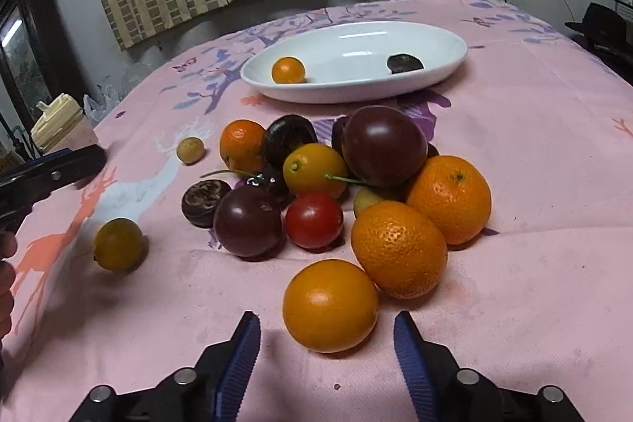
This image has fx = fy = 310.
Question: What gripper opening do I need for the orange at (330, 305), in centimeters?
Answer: 3.8 centimeters

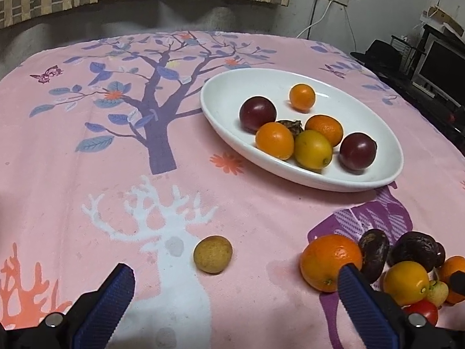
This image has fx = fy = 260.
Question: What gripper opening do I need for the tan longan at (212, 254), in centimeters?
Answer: 2.4 centimeters

